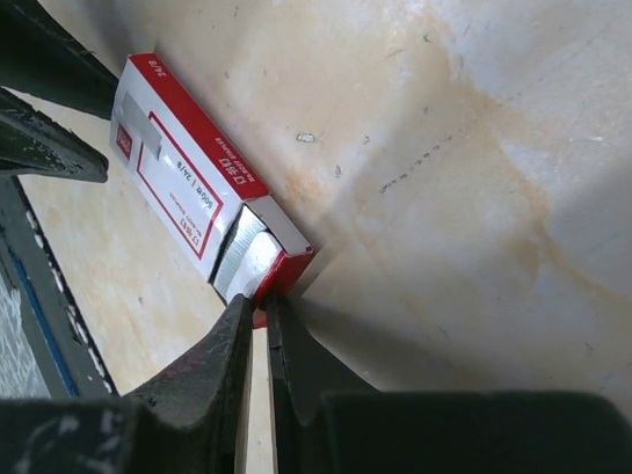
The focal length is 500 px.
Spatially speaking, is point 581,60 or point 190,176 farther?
point 190,176

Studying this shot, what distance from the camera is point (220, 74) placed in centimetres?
14.5

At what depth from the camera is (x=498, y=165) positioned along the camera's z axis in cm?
9.6

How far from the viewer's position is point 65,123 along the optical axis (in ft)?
0.774

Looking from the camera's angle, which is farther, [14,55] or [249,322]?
[14,55]

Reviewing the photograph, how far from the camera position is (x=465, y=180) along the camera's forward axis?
3.98 inches

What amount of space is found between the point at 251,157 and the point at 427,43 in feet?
0.206

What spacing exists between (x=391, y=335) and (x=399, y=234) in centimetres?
2.6

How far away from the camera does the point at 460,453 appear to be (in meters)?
0.033

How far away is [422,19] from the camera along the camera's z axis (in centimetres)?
9.9

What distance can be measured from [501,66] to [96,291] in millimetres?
238

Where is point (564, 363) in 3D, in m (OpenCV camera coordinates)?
(0.046, 0.023, 0.097)

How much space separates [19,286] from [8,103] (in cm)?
26.3

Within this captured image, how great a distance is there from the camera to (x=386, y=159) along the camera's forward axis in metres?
0.112

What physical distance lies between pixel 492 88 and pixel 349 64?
1.32 inches

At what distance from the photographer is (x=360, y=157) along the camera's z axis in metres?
0.118

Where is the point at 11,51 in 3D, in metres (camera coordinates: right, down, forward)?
(-0.106, -0.064, 0.165)

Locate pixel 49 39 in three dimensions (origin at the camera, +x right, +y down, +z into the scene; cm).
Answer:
(-8.8, -6.5, 15.7)

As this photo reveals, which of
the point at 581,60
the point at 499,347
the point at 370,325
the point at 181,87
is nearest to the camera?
the point at 581,60

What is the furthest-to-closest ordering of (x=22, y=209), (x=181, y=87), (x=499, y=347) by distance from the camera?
(x=22, y=209), (x=181, y=87), (x=499, y=347)

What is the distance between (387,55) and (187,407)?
79 millimetres

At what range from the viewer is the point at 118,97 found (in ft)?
0.546

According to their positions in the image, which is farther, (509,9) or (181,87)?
(181,87)
